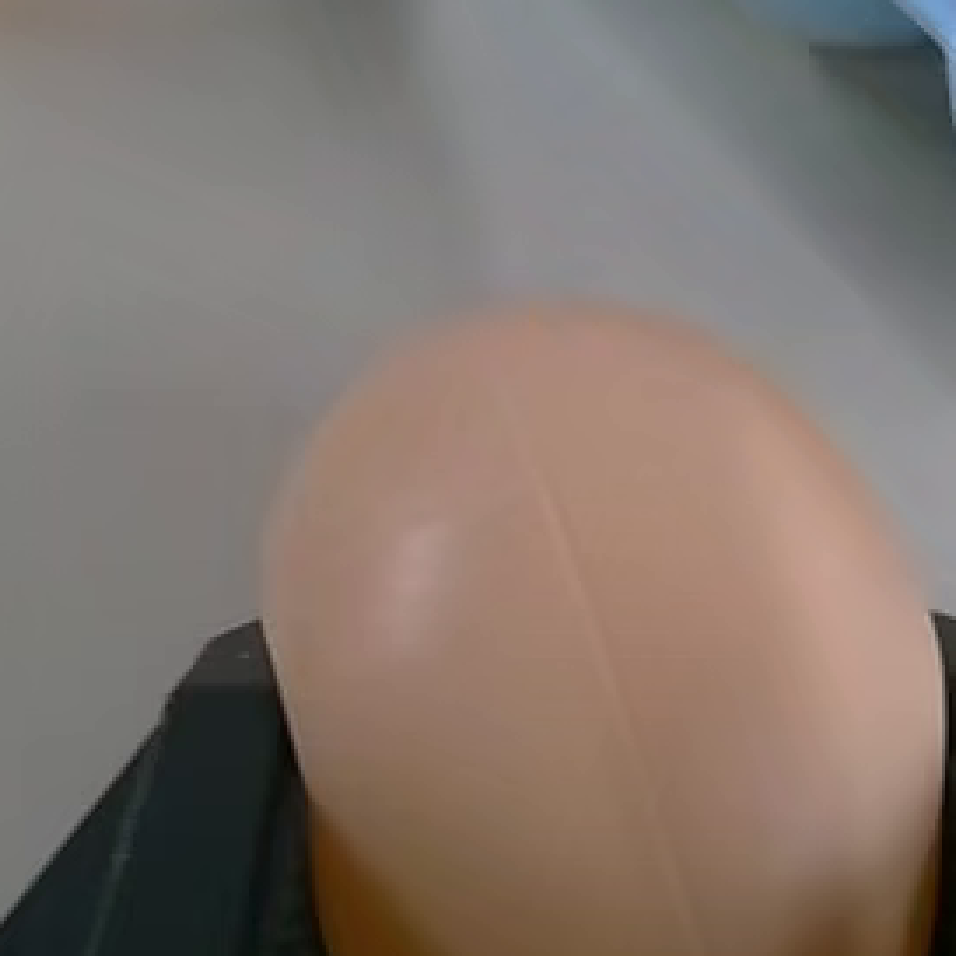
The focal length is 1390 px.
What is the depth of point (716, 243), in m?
0.134
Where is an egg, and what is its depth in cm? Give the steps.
Pixel: (600, 719)
Edges: (311, 792), (939, 664)
Apparent size = sqrt((939 - 311)^2 + (792 - 664)^2) = 641 px
True size: about 3.3 cm
Depth = focal length * true size / apparent size = 1390 * 3.3 / 641 = 7.2 cm
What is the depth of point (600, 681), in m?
0.066
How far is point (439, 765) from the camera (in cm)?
6.7
